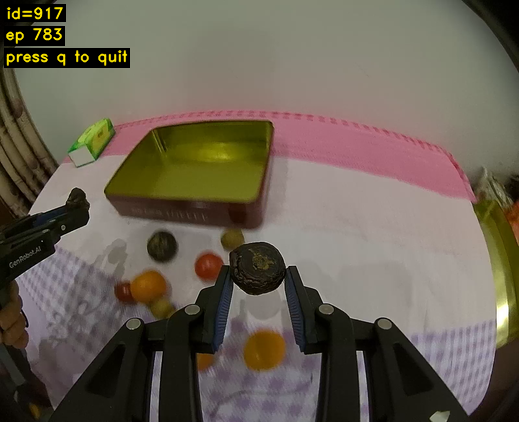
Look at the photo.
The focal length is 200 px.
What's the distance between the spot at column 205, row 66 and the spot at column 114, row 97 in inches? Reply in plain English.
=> It comes to 12.5 inches.
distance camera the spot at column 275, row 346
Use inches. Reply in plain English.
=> Roughly 5.6 inches from the viewpoint.
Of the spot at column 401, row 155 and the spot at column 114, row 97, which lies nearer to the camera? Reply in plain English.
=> Should be the spot at column 401, row 155.
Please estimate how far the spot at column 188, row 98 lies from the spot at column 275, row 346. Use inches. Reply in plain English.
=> Somewhere around 20.0 inches.
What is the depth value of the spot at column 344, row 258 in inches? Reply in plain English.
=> 8.3 inches, roughly.
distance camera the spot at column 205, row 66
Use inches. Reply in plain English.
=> Approximately 13.0 inches.
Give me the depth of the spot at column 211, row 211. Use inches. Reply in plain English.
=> I'd say 8.5 inches.
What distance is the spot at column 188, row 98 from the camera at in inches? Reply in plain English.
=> 15.7 inches from the camera.
